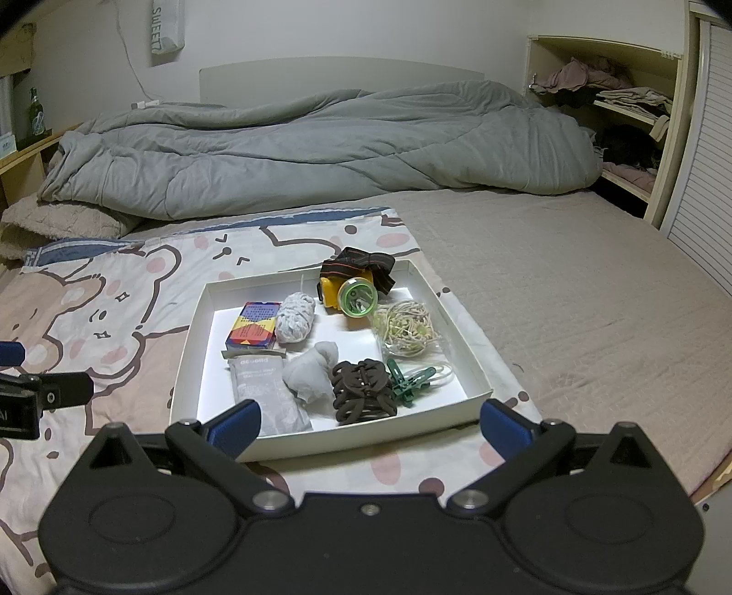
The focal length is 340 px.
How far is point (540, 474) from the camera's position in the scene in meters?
0.064

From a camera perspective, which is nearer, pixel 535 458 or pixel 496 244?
pixel 535 458

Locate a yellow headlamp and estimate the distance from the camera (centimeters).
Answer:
[350,289], 42.6 centimeters

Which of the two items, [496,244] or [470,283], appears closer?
[470,283]

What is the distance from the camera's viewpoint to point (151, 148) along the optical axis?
72.5 centimetres

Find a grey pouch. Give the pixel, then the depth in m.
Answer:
[266,394], 0.340 m

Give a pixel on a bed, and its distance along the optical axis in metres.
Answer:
(572,293), 0.548 metres

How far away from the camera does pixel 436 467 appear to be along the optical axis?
11.84 inches

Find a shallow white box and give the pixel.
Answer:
[190, 348]

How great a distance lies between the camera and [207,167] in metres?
0.749

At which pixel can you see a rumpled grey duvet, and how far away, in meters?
(320,151), 0.796 meters

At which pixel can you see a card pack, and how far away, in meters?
(254,325), 0.428 meters

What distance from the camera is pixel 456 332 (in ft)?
1.289

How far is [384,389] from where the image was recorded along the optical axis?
325 mm

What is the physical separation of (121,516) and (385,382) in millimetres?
291

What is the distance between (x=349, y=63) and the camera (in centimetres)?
102.9

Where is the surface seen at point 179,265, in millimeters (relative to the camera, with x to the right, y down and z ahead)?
(-359, -98, 554)

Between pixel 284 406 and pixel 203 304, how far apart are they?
0.209m

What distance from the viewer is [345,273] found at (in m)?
0.450

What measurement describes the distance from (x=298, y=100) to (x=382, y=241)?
28.55 inches

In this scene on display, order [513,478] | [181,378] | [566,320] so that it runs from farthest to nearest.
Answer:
1. [566,320]
2. [181,378]
3. [513,478]

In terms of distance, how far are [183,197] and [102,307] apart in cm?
37.1

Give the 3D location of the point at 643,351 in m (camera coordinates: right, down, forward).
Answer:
(0.446, 0.053, 0.433)
